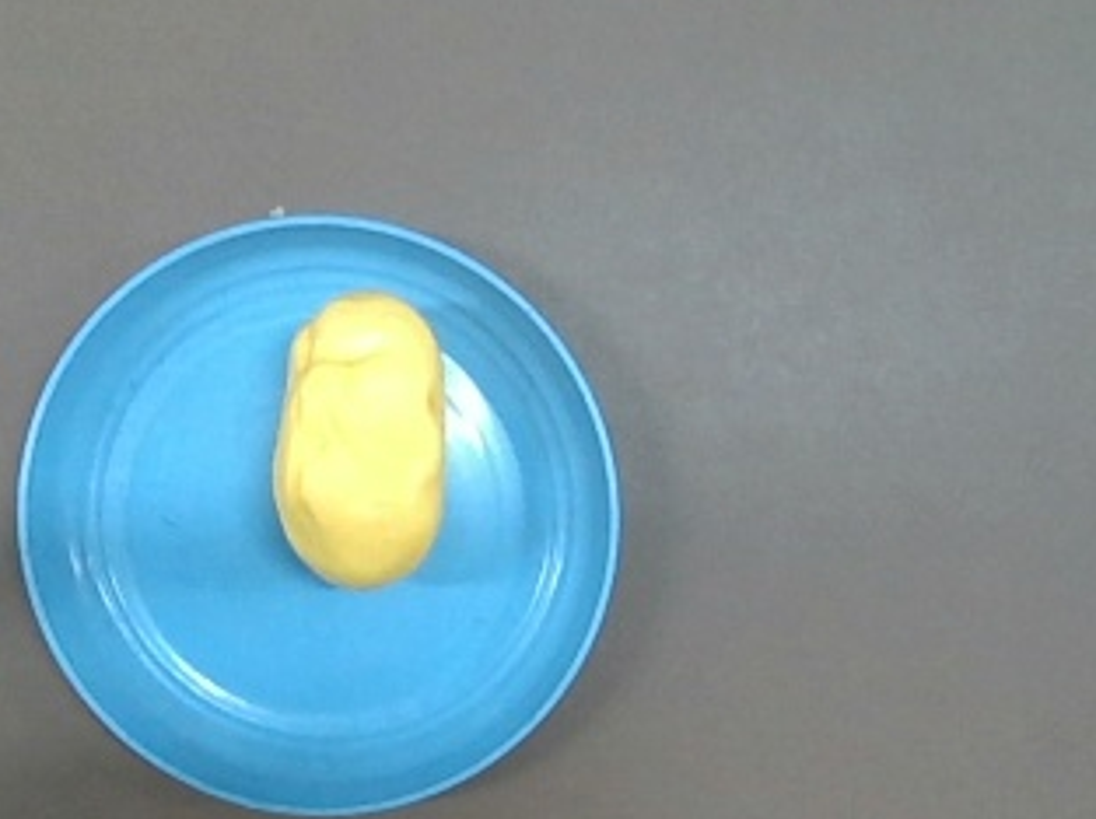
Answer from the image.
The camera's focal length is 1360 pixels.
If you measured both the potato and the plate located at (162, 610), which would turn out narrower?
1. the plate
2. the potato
2
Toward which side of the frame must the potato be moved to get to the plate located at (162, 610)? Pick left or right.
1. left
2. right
1
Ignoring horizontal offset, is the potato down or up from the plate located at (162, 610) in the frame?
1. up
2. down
1
